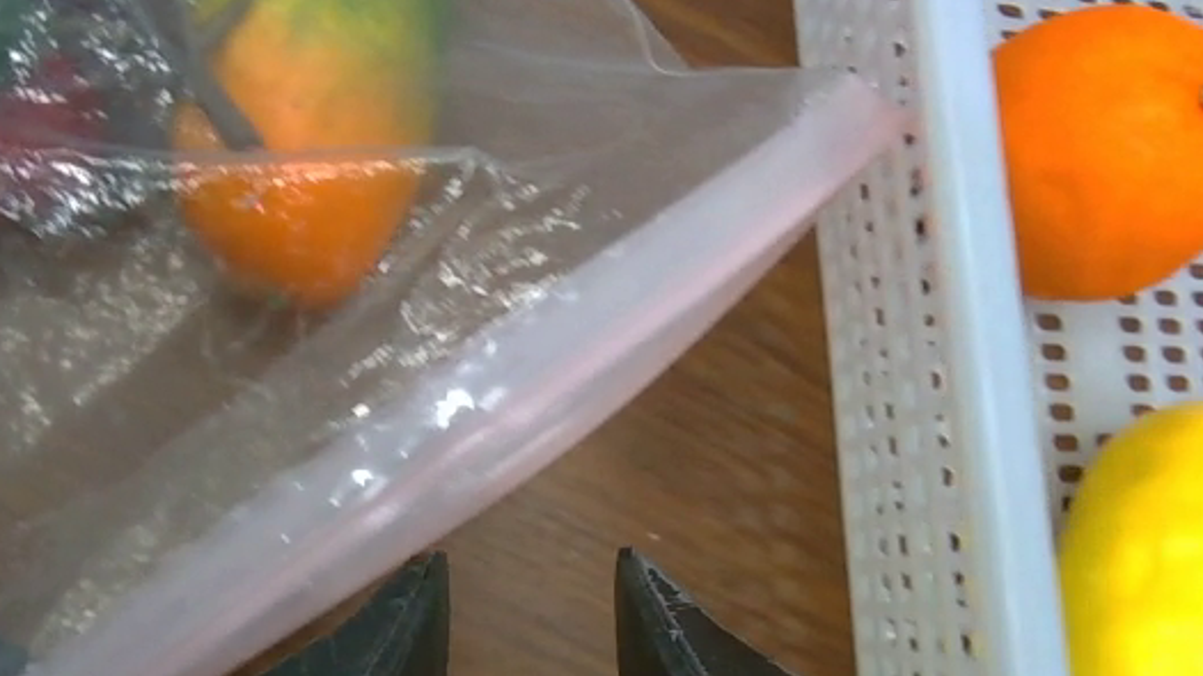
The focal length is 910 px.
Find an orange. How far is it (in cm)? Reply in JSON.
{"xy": [1123, 97], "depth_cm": 20.6}
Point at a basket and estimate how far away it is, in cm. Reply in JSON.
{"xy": [981, 395], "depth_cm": 15.3}
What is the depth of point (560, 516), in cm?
23.7
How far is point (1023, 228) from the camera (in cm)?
22.4
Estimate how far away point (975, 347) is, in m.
0.15
